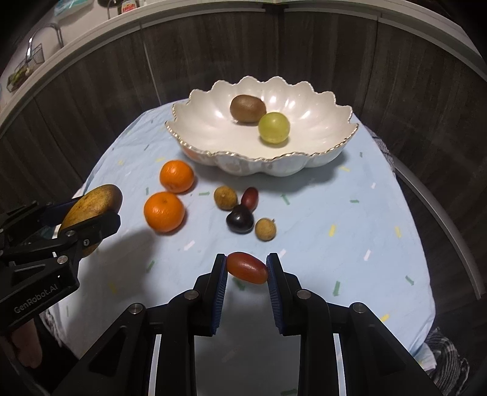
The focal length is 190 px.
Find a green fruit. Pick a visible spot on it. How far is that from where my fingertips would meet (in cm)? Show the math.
Where the fingertips would meet: pixel (247, 261), depth ~ 12.9 cm
Green fruit: pixel (273, 127), depth ~ 24.2 cm
Forward = object depth - fingertip depth = 24.2 - 12.9 = 11.3 cm
Right of the fingertips ~ 3.7 cm
Down from the fingertips ~ -15.1 cm
Distance = sqrt(forward**2 + right**2 + down**2) = sqrt(11.3**2 + 3.7**2 + (-15.1)**2) = 19.2 cm
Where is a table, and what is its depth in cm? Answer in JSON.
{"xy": [350, 231], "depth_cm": 18.5}
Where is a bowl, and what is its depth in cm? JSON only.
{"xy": [210, 143], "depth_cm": 28.0}
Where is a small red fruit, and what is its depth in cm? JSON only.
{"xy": [247, 268], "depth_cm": 10.6}
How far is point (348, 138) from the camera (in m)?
0.20
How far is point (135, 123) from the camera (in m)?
0.37
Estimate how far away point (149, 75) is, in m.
0.39
